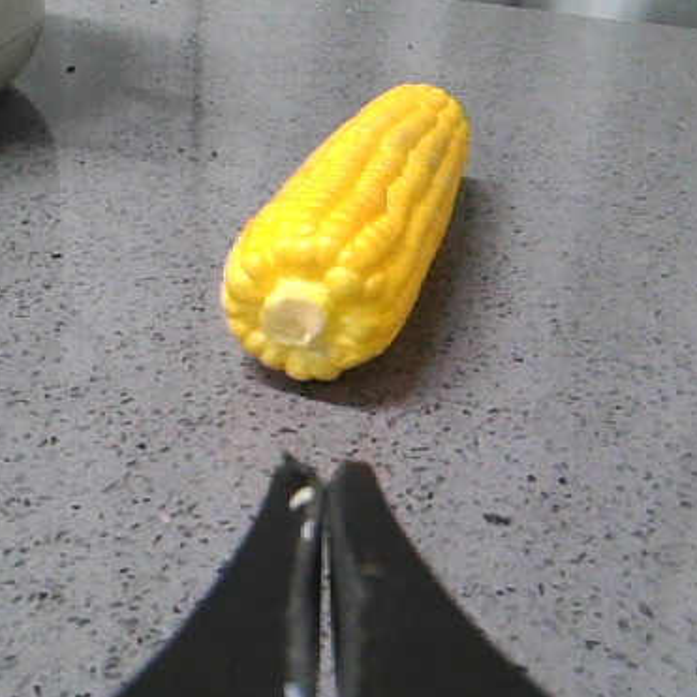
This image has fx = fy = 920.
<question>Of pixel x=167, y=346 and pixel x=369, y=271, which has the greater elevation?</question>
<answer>pixel x=369, y=271</answer>
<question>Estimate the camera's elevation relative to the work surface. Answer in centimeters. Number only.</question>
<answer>15</answer>
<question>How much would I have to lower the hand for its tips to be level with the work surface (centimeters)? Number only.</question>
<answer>6</answer>
